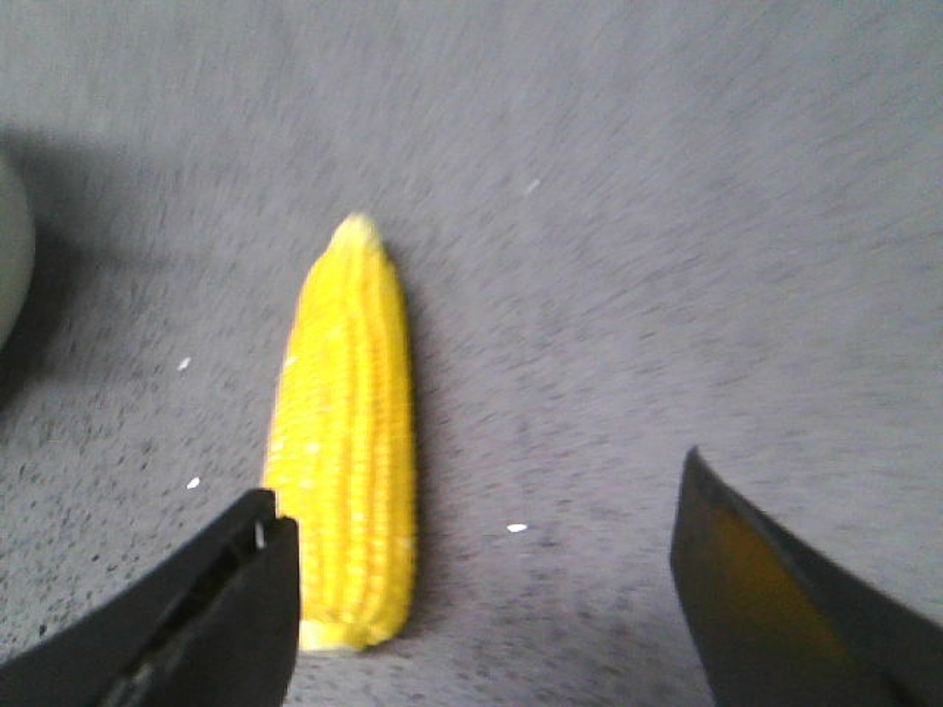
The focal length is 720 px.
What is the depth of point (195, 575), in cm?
8.6
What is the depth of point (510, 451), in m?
0.289
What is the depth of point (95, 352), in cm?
32.9
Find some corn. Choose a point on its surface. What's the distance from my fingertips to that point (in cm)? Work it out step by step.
Where the fingertips would meet: pixel (485, 535), depth ≈ 11.7 cm
Corn: pixel (339, 464), depth ≈ 23.8 cm
Forward = object depth - fingertip depth = 23.8 - 11.7 = 12.1 cm
Right of the fingertips ≈ -4.5 cm
Down from the fingertips ≈ 1.0 cm
Distance = sqrt(forward^2 + right^2 + down^2) = sqrt(12.1^2 + (-4.5)^2 + 1.0^2) = 12.9 cm
